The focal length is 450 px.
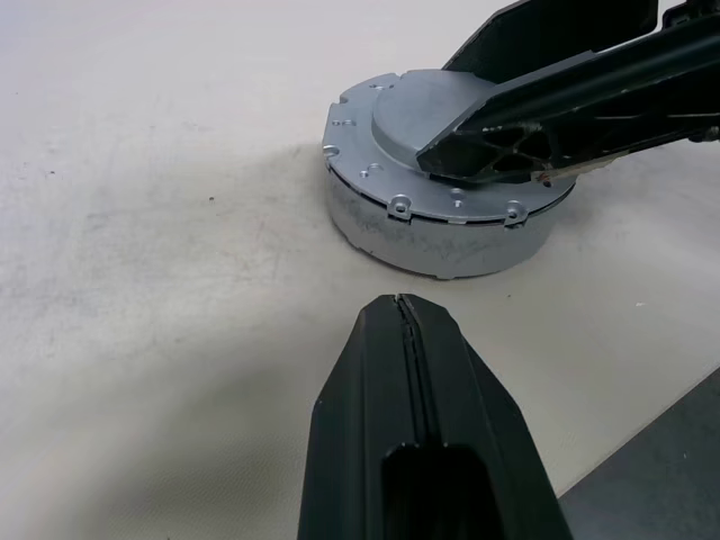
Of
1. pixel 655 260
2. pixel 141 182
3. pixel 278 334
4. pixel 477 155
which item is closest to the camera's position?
pixel 477 155

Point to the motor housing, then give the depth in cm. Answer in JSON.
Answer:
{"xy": [438, 242], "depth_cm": 14.0}

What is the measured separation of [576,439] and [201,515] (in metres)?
0.102

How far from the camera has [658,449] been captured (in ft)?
0.404

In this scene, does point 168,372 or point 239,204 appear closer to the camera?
point 168,372

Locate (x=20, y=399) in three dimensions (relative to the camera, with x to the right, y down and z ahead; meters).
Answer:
(-0.098, 0.037, 0.126)

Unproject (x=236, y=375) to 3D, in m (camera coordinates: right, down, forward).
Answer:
(-0.037, 0.031, 0.133)

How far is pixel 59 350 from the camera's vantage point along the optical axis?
0.138 meters

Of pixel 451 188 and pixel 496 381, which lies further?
pixel 451 188

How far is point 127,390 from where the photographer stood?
0.424 ft

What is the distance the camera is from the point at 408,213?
0.439 feet

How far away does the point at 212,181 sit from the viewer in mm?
194

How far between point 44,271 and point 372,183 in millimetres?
122

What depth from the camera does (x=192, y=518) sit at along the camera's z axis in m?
0.107

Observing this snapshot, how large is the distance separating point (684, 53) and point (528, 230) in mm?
60

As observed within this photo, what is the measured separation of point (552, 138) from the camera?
0.108 meters

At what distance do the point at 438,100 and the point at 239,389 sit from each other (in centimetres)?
11.8

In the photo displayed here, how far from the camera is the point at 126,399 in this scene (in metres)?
0.127
